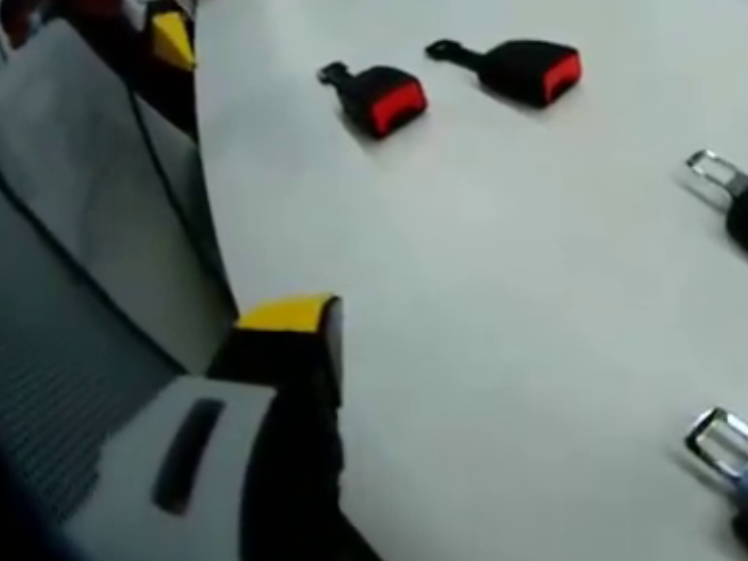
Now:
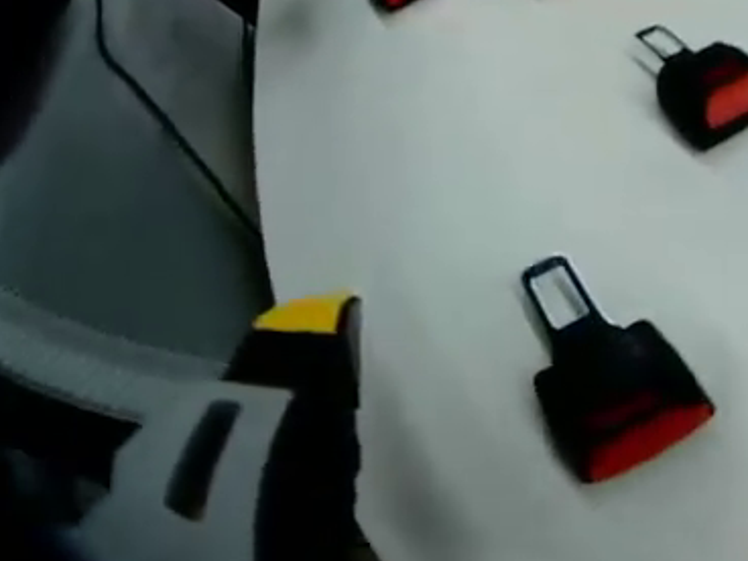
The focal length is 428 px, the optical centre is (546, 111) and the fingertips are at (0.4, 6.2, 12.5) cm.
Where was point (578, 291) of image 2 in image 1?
[743, 440]
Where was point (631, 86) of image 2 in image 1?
[690, 215]
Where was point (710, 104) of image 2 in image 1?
out of view
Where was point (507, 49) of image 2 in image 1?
[539, 185]
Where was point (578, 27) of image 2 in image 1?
[605, 152]
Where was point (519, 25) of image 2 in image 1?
[538, 152]
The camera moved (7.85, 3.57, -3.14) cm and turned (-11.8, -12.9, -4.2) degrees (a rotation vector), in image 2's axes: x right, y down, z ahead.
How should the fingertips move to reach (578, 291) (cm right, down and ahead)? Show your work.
In image 1: (743, 440)
Lens distortion: too large to triangulate
Depth ~ 15.8 cm
Right of the camera ~ 1.3 cm
Down from the camera ~ 7.1 cm
From the fingertips = (right, down, depth) - fingertips = (1.3, 7.1, 15.8) - (0.4, 6.2, 12.5) = (0.9, 0.9, 3.3) cm
If I closed now, would that point be between the fingertips? no
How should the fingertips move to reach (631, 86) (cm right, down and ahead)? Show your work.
In image 1: (690, 215)
Lens distortion: small
With the camera's turn undone = (690, 215) rotated by (11.8, 12.9, 4.2) degrees = (796, 145)
Parallax in x = 796 - 631 = 165 px
Pixels from centre = 796 - 546 = 250 px
Depth = (focal length * move right - pixels from centre * move ahead) / parallax = (428 * 7.85 - 250 * (-3.14)) / 165 = (3359.8 - (-785)) / 165 = 4144.8 / 165 = 25.1 cm
Right of the camera = (x - centre x) * depth / focal length = (631 - 546) * 25.1 / 428 = 5.0 cm
Down from the camera = (y - centre y) * depth / focal length = (86 - 111) * 25.1 / 428 = -1.5 cm
From the fingertips = (right, down, depth) - fingertips = (5.0, -1.5, 25.1) - (0.4, 6.2, 12.5) = (4.6, -7.7, 12.6) cm
If I closed now, would that point be between the fingertips? no
